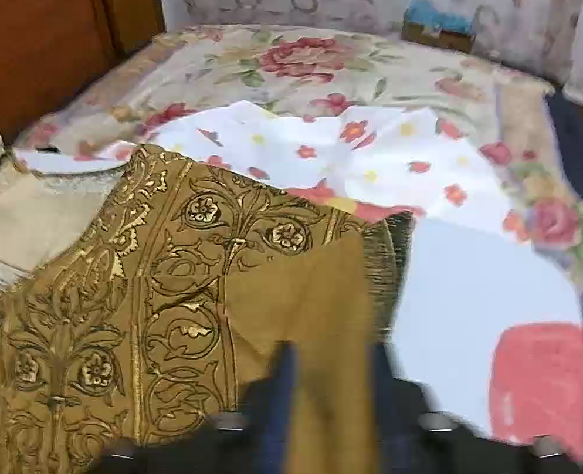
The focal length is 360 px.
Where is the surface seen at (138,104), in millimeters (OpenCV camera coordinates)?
(-374, -320, 780)

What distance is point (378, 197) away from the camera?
413 millimetres

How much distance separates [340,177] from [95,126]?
0.58m

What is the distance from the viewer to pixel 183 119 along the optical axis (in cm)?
46.7

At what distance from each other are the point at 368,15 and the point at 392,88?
1.07 meters

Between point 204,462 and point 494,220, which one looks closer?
point 204,462

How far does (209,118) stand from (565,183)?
621 mm

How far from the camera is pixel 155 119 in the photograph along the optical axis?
2.349ft

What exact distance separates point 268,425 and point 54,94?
1.22 m

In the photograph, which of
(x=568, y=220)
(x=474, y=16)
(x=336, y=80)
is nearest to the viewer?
(x=568, y=220)

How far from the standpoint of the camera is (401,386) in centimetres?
8.9

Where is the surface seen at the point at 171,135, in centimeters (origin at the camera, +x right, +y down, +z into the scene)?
(-15.4, -12.9, 43.3)

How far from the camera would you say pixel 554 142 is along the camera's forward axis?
2.048ft

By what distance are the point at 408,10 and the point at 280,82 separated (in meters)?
1.10

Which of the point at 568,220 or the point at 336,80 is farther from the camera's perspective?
the point at 336,80

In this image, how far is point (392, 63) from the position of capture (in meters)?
0.87

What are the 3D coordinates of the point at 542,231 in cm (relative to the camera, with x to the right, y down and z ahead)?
(37.0, -1.4, 44.7)

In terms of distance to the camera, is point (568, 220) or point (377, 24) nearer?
point (568, 220)

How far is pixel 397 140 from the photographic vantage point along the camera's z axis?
0.46 m

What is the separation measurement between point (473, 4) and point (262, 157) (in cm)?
151.7

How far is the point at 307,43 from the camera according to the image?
98.2 centimetres

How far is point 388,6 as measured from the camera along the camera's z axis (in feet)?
4.77

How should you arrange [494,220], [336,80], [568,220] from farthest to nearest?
1. [336,80]
2. [568,220]
3. [494,220]
